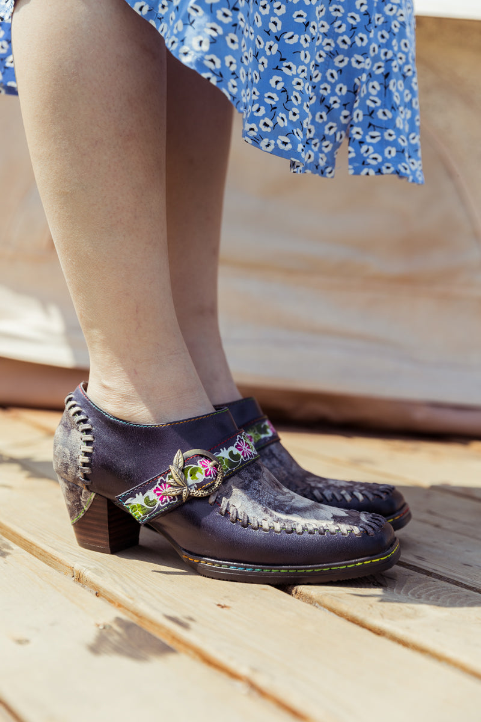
### Camera distance of the leaf-shaped metal buckle?
A) 0.665m
B) 0.440m
A) 0.665m

### From where this photo was taken, how far away is pixel (148, 36)?
A) 0.650m
B) 1.093m
A) 0.650m

### Does pixel (118, 320) sit beyond the 0.3m mark from the camera?
A) Yes
B) No
A) Yes

### Estimate the distance from the camera to pixel (122, 218).
A) 0.651m
B) 2.744m
C) 1.336m
A) 0.651m

### At what distance from the camera does pixel (232, 64) appear?
A) 0.414m
B) 0.604m
B) 0.604m

### Pixel (232, 64) to the leaf-shaped metal buckle at (181, 479), how far?
A) 0.802m
B) 0.266m
C) 0.153m
D) 0.462m
B) 0.266m

### dist pixel (122, 218) to pixel (118, 320)?
A) 0.068m
B) 0.031m
C) 0.015m
A) 0.068m

